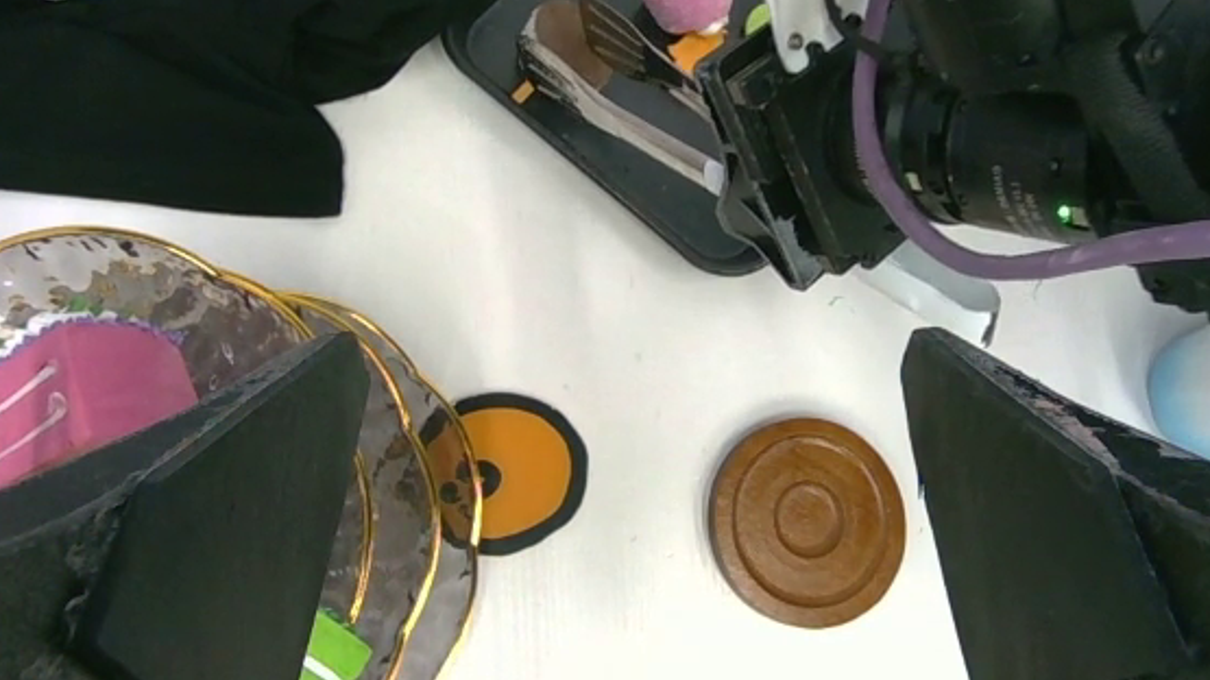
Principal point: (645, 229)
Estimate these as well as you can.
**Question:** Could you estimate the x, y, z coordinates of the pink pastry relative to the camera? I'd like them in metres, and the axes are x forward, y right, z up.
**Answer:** [0.212, -0.133, -0.039]

